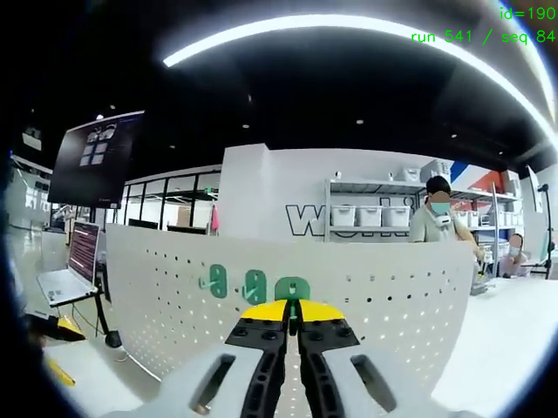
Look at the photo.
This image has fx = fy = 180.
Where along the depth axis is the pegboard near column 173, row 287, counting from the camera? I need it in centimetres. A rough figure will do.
about 22 cm

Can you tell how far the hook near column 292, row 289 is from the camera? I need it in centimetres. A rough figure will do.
about 12 cm

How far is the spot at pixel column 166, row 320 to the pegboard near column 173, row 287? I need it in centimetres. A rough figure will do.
about 8 cm

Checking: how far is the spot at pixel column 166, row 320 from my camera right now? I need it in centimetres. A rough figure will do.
about 22 cm

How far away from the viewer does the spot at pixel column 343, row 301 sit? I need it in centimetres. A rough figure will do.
about 18 cm

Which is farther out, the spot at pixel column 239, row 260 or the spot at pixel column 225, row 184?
the spot at pixel column 225, row 184

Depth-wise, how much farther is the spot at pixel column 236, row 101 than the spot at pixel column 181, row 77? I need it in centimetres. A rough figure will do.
about 56 cm

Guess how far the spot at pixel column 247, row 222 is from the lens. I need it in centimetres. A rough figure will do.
about 264 cm

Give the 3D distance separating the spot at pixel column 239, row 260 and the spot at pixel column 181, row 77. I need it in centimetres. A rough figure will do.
about 252 cm

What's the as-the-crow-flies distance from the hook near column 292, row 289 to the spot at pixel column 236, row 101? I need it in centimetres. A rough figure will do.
about 261 cm

